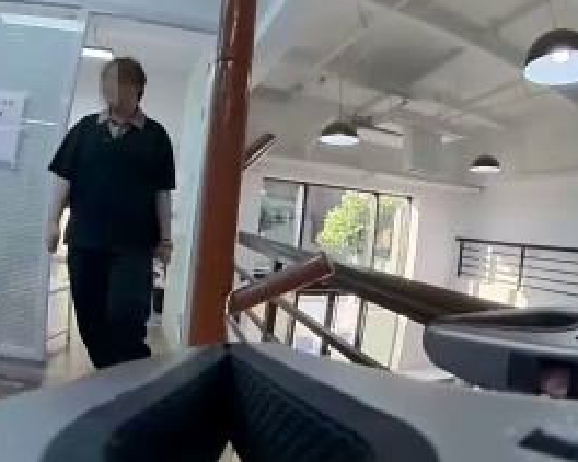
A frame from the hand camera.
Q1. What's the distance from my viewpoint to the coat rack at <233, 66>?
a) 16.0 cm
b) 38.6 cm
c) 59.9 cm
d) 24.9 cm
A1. d

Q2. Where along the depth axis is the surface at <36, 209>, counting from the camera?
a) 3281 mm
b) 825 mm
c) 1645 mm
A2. c

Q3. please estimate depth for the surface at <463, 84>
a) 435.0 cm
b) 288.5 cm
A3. a

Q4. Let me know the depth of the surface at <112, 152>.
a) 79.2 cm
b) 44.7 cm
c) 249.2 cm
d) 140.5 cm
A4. d

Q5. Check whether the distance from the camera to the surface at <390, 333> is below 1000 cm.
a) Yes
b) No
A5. a

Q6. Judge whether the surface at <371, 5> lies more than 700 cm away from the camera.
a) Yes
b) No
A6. b

